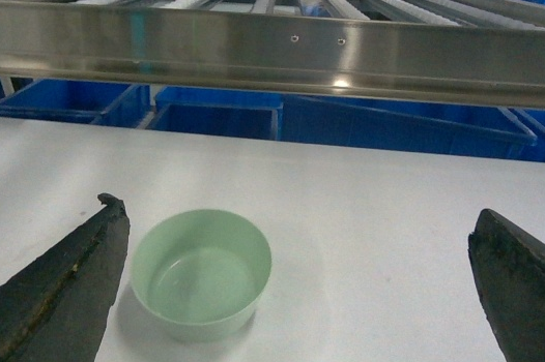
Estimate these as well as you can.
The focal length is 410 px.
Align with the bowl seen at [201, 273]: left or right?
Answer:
Left
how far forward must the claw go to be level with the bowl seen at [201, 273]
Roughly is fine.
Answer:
7 in
